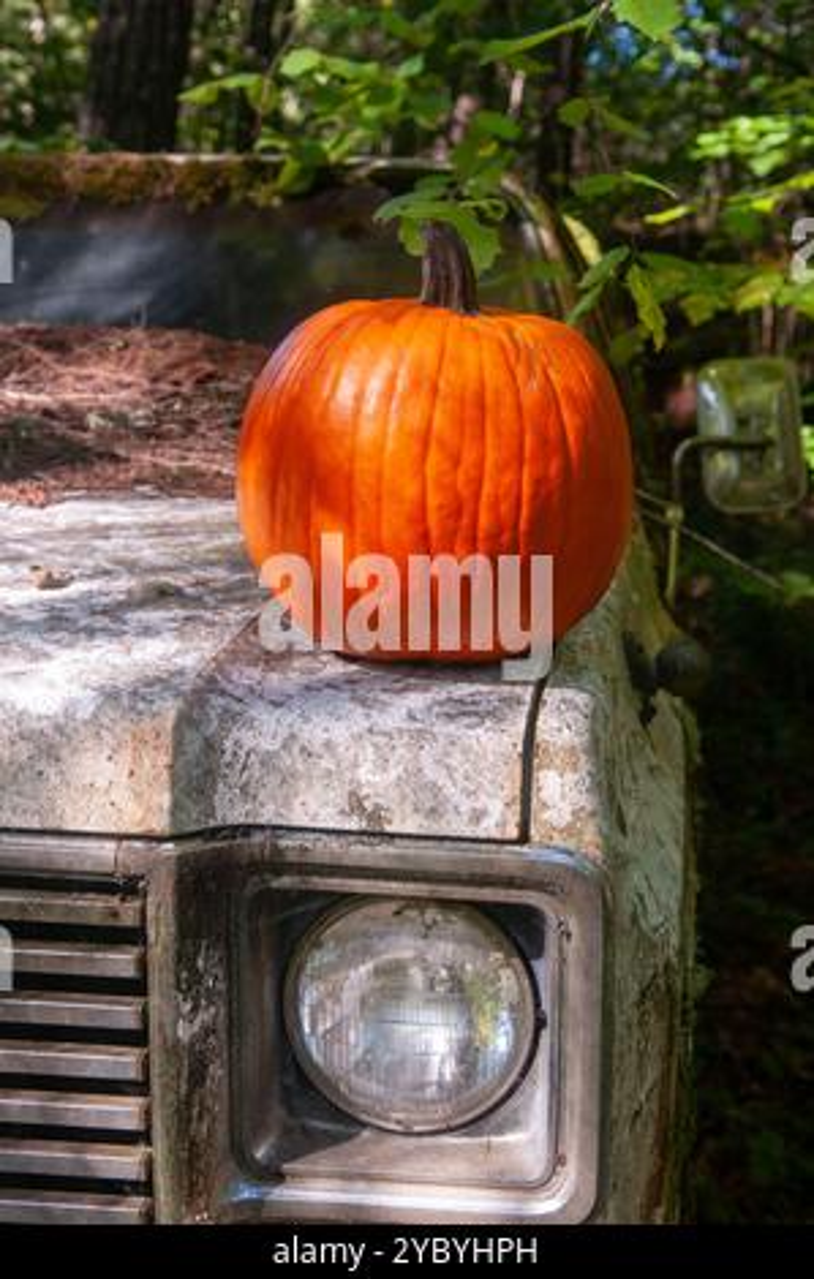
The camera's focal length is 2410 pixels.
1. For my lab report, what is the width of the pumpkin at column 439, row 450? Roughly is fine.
about 28 centimeters
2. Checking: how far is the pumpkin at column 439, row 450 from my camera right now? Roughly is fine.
about 171 centimeters
